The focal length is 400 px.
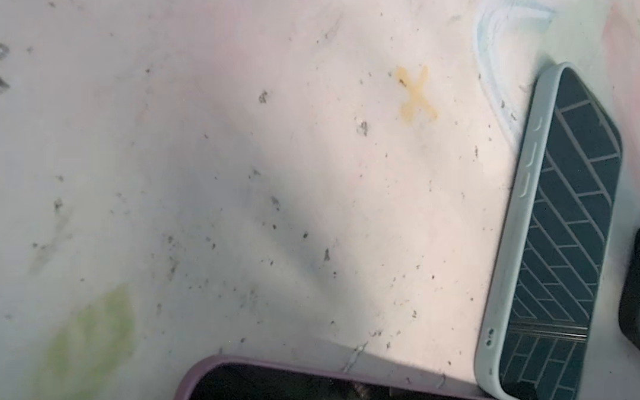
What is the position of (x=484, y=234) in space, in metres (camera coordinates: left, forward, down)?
(-0.070, 0.172, 0.015)

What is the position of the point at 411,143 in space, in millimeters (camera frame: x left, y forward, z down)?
(-33, 154, -17)

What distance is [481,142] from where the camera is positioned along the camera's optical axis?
178mm

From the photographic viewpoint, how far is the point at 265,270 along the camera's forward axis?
11.3 cm

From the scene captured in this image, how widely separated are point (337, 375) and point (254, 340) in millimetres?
29

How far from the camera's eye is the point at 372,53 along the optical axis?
14.9 cm

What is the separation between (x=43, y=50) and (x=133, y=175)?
0.095ft

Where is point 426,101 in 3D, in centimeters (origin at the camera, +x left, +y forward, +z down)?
(-4.0, 16.1, -3.2)

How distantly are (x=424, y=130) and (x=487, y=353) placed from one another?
0.09m

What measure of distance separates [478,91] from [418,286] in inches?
3.33

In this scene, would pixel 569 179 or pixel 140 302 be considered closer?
pixel 140 302

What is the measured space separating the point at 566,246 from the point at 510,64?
0.271 ft

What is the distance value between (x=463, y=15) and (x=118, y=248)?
0.516ft

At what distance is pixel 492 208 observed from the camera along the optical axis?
0.579ft

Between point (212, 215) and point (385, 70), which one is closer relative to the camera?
point (212, 215)

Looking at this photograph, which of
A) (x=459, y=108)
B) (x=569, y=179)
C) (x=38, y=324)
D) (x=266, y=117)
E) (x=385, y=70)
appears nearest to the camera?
(x=38, y=324)

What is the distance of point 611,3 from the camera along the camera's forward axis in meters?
0.26

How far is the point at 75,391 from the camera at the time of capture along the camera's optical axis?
0.08 m

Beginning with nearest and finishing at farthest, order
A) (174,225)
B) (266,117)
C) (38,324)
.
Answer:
1. (38,324)
2. (174,225)
3. (266,117)

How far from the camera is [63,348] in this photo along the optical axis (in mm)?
83

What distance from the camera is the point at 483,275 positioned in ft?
0.55

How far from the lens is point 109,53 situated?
0.10 m

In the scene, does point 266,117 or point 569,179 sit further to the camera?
point 569,179
